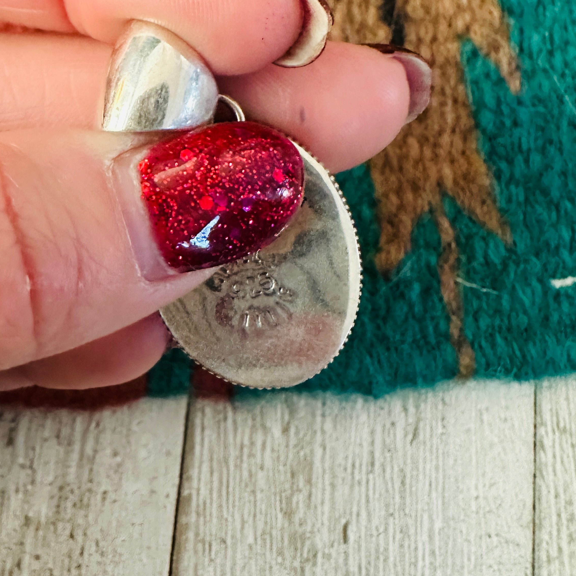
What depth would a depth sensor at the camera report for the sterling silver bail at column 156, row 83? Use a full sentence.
Along the camera's viewing axis, the sterling silver bail at column 156, row 83 is 115 millimetres out.

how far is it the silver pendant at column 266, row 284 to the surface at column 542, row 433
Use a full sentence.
Between the silver pendant at column 266, row 284 and the surface at column 542, row 433, the distance is 34 millimetres.

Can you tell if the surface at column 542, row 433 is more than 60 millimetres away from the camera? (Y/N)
Y

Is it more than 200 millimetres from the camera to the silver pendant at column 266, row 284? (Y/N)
N

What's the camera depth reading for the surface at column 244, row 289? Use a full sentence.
As far as I can tell, the surface at column 244, row 289 is 126 millimetres from the camera.

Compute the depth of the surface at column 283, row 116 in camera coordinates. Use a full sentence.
Seen from the camera, the surface at column 283, row 116 lies at a depth of 128 millimetres.

